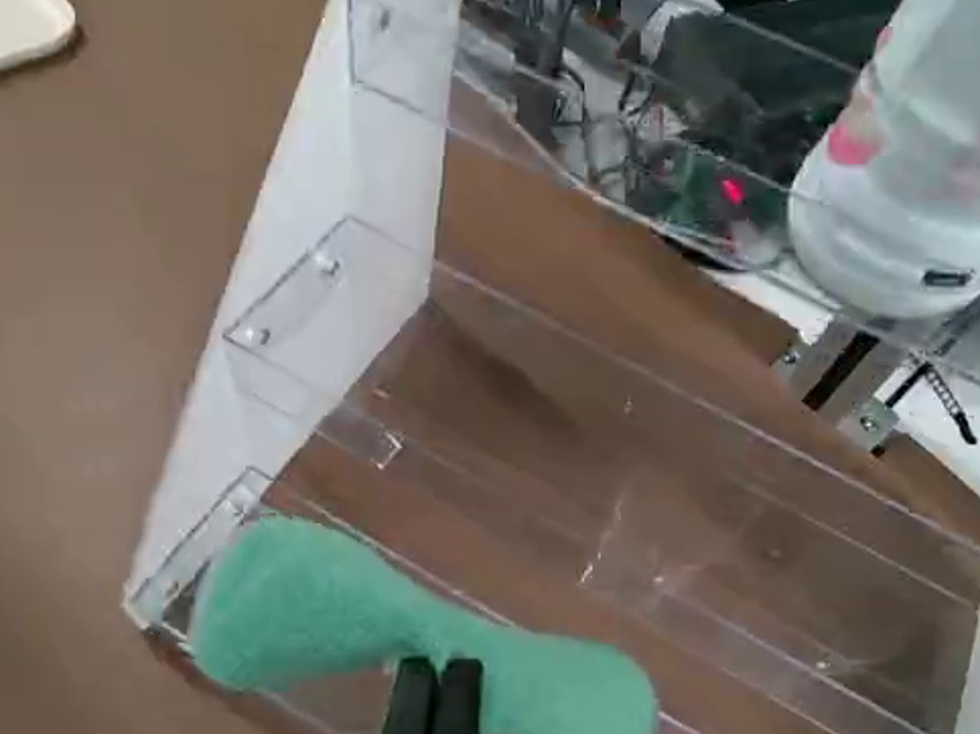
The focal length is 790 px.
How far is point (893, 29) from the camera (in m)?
0.200
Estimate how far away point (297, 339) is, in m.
0.326
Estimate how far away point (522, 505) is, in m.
0.401
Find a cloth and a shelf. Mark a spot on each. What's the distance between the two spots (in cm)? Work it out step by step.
Cloth: at (372, 625), depth ~ 15.7 cm
Shelf: at (650, 509), depth ~ 40.9 cm
Gap in the image plane ~ 10.7 cm
Depth gap = 40.9 - 15.7 = 25.2 cm
Total distance = sqrt(gap in the image plane**2 + depth gap**2) = sqrt(10.7**2 + 25.2**2) = 27.4 cm
